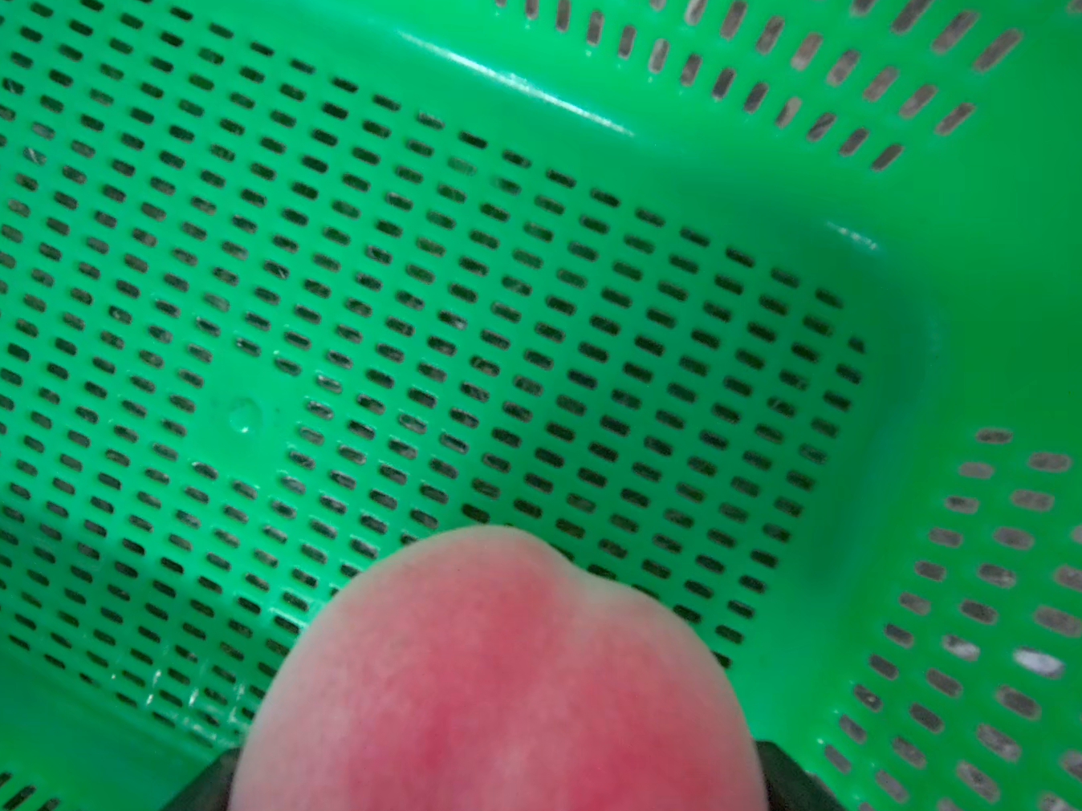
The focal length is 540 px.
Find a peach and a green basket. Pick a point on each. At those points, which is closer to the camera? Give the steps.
Peach: pixel (499, 780), depth ≈ 6.3 cm
Green basket: pixel (783, 293), depth ≈ 12.8 cm
Compare the depths: 6.3 < 12.8
Closer: peach
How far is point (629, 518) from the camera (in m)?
0.14
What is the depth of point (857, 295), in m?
0.13
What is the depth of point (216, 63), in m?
0.14
